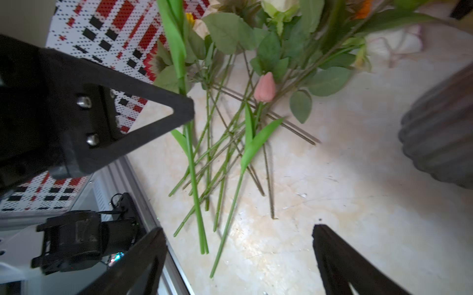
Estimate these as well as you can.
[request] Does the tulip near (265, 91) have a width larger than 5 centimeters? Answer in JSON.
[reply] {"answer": false}
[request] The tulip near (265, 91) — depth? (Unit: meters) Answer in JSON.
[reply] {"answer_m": 0.267}
